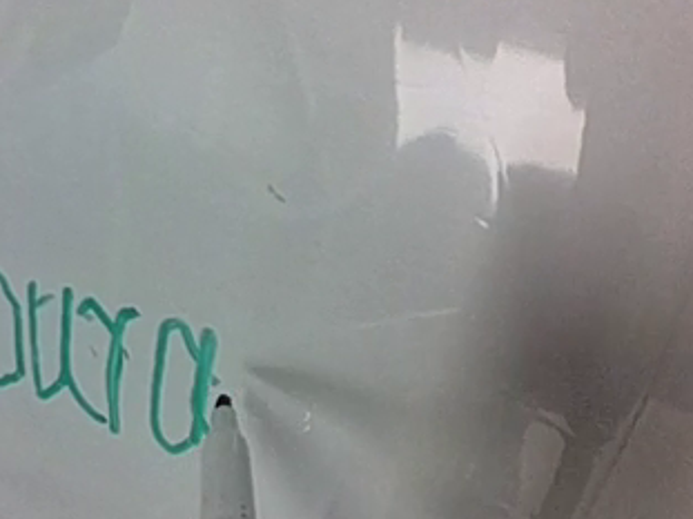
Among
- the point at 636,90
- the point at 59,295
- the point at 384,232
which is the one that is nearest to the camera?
the point at 636,90

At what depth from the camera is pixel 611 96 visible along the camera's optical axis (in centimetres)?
11.2

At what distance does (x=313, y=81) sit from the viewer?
0.417 ft

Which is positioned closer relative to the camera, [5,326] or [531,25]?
[531,25]

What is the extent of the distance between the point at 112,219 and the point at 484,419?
82 mm

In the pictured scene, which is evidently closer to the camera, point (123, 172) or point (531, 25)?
point (531, 25)

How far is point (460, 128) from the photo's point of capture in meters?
0.121

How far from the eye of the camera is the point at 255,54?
0.423 feet

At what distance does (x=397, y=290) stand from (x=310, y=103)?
0.035 meters

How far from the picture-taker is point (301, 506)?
6.06 inches

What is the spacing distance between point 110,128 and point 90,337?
0.047 m

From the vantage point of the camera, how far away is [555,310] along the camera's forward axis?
125 millimetres

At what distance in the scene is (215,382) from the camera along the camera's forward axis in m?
0.152

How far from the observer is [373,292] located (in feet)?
0.443

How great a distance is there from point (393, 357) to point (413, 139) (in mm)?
39

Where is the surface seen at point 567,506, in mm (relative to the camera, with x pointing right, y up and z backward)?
(42, -45, -133)

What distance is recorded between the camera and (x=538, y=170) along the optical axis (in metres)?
0.119

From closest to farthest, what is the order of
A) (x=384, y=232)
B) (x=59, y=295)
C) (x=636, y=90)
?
(x=636, y=90), (x=384, y=232), (x=59, y=295)

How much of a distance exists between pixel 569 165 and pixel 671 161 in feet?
0.054

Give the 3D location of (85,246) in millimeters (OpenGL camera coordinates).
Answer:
(-54, 3, -153)

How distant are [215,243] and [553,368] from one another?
0.066 meters

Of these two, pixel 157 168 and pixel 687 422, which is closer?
pixel 687 422

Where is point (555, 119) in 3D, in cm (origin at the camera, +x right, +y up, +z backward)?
(3.3, 2.2, -11.6)
